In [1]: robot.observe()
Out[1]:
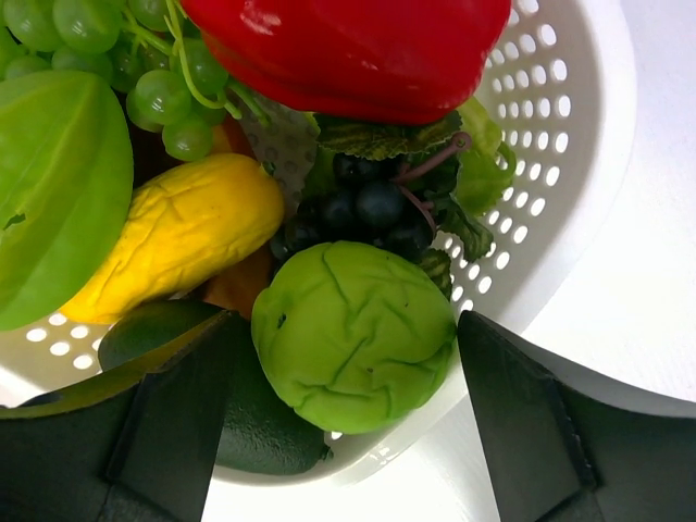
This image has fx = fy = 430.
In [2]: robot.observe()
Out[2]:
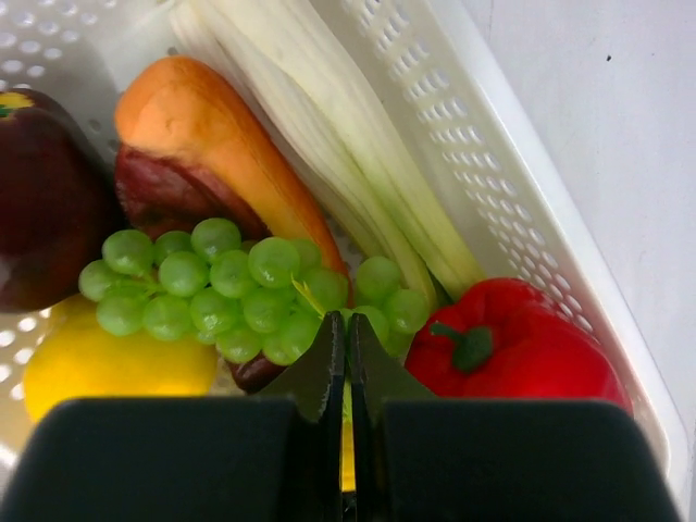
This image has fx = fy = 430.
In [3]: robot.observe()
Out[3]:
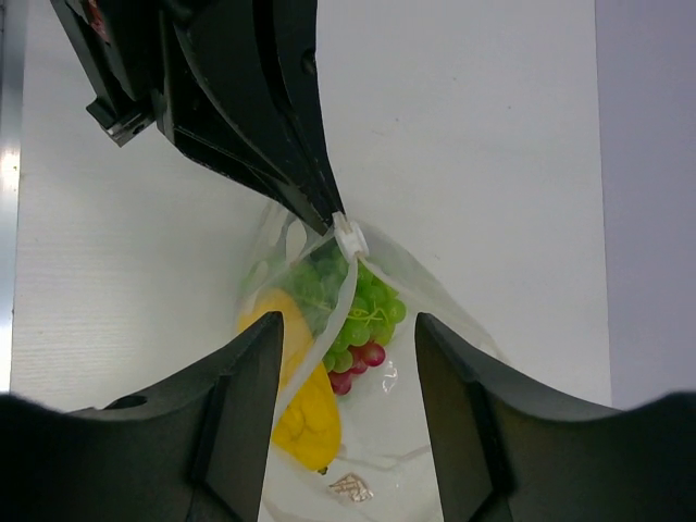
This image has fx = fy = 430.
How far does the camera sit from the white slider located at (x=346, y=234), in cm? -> 17.6
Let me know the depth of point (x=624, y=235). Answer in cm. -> 60.0
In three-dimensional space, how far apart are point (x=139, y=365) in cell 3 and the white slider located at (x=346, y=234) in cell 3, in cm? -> 26.5
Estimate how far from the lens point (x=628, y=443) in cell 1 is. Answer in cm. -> 5.9
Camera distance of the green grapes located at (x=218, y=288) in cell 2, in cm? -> 16.0
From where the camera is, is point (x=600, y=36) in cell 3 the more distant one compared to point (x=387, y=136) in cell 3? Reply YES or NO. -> YES
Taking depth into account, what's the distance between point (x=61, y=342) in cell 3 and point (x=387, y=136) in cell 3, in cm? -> 36.2
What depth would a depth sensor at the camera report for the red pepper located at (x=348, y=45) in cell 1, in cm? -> 11.3
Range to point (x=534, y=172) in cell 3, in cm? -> 56.7
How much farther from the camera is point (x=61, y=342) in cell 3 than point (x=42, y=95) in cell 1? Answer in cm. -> 19.6
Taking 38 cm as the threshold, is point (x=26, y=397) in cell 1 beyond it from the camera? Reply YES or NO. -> NO
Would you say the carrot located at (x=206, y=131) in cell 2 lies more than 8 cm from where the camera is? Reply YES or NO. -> YES
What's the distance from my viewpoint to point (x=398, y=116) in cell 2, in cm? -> 19.8
